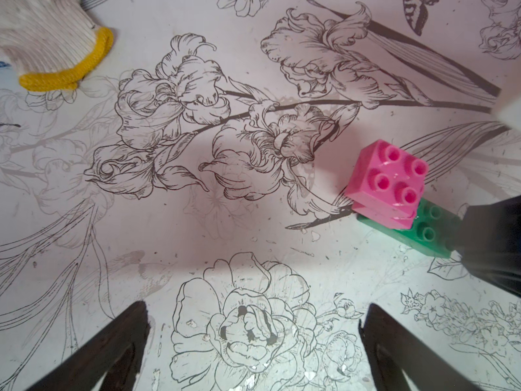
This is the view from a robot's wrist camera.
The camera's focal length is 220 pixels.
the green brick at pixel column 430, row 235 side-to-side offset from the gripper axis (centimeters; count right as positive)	+12.5
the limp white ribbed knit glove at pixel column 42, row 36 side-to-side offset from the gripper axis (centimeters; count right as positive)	-16.3
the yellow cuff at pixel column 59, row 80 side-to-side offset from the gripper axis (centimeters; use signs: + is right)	-14.4
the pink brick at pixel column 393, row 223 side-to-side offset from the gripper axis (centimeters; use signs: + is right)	+8.7
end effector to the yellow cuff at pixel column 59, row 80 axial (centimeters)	11.4
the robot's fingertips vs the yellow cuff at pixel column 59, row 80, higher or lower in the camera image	lower
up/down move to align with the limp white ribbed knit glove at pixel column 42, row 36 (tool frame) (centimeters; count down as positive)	-11.2
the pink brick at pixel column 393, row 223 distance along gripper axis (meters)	0.053
